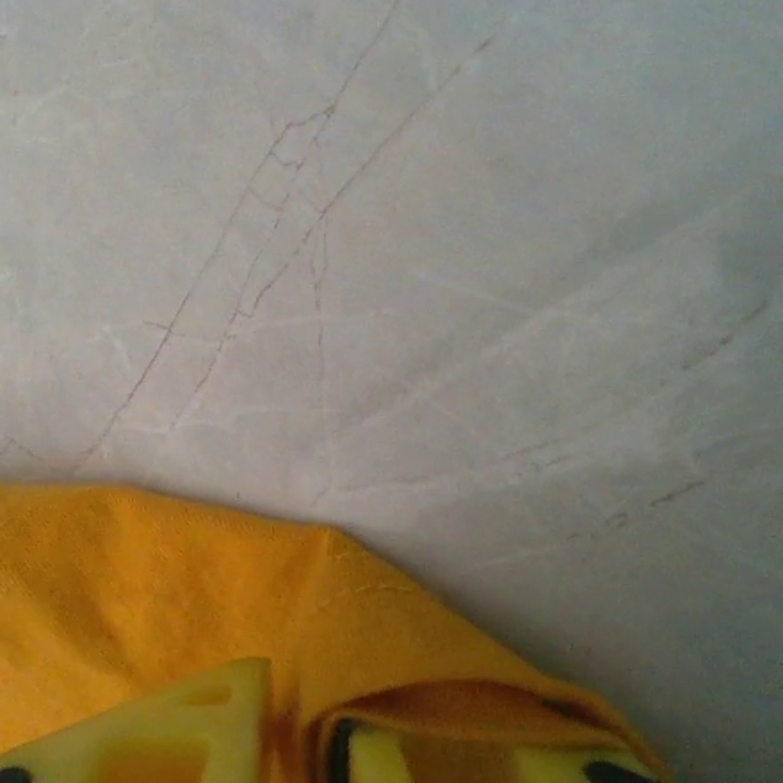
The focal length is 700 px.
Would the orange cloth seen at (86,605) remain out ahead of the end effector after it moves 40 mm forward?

no

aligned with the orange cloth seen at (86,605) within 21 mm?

no

